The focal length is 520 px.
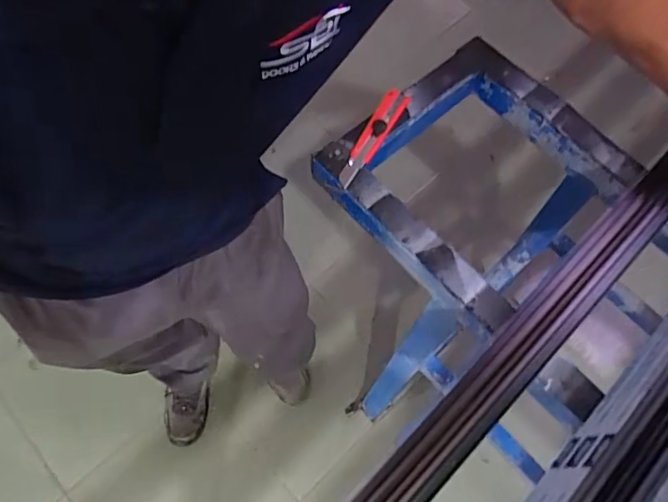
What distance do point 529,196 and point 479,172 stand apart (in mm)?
194

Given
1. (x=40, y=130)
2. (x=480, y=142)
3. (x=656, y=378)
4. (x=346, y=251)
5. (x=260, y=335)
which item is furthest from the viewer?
(x=480, y=142)

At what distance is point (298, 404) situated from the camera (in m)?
1.393

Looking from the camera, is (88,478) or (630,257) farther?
(88,478)

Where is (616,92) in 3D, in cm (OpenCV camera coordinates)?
(93.9, -52.6, 172.2)

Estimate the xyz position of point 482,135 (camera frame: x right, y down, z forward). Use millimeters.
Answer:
(492, -382, 1721)

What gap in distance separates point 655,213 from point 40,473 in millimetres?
1389

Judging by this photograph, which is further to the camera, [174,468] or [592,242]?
[174,468]

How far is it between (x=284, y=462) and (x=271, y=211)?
2.870ft

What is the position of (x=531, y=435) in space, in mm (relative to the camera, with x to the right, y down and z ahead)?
(480, 446, 1258)

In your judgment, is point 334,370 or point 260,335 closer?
point 260,335

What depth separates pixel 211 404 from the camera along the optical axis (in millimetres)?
1416

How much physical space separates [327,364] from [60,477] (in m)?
0.713

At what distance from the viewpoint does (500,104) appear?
0.825m

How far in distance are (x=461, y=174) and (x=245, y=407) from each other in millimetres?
1005

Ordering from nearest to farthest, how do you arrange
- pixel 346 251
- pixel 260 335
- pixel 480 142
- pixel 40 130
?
pixel 40 130, pixel 260 335, pixel 346 251, pixel 480 142

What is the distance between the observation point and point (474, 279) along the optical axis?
67.0 cm

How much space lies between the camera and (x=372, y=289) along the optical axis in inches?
59.09

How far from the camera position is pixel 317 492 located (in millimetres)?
1282

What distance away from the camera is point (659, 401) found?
0.523m

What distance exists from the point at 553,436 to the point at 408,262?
79.8 centimetres

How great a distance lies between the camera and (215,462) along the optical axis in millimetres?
1364

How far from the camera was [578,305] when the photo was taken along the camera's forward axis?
0.553m
